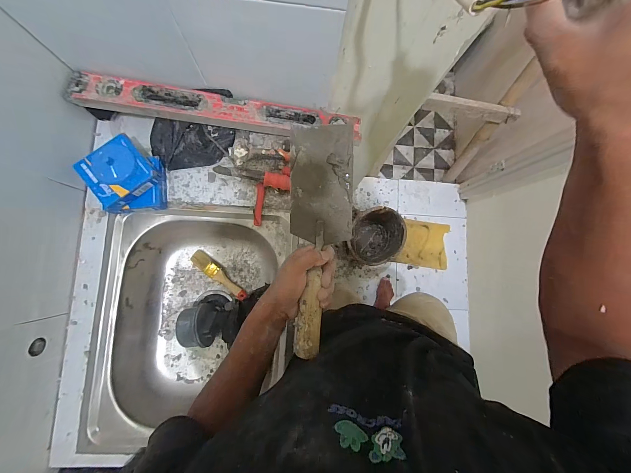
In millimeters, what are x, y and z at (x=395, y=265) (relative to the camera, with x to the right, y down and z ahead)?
(434, 155, 1486)

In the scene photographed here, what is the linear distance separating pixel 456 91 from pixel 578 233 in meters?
1.868

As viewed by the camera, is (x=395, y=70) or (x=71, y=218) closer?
(x=395, y=70)

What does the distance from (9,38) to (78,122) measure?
15.4cm

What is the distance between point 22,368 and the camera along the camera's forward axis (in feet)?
1.578

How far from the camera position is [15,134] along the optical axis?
0.456 m

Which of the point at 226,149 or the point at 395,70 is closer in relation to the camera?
the point at 395,70

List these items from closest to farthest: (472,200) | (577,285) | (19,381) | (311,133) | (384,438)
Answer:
1. (384,438)
2. (577,285)
3. (311,133)
4. (19,381)
5. (472,200)

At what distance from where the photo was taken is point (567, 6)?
20.7 centimetres

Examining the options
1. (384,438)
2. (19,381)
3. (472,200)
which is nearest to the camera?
(384,438)

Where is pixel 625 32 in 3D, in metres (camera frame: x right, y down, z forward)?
(0.201, -0.133, 0.174)

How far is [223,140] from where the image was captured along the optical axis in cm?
59.2

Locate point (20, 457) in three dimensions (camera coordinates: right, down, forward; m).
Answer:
(-0.505, 0.379, 0.482)

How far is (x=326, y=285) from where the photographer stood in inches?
15.54

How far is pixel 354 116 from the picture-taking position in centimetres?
64.6

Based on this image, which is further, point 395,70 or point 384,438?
point 395,70

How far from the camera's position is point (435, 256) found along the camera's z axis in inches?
59.56

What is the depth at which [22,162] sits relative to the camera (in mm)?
469

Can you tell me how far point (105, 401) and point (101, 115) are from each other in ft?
1.961

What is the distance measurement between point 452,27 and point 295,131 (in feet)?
0.946

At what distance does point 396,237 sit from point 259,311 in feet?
3.579

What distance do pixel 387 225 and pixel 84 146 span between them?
3.921 feet

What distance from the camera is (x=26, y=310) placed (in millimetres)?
483
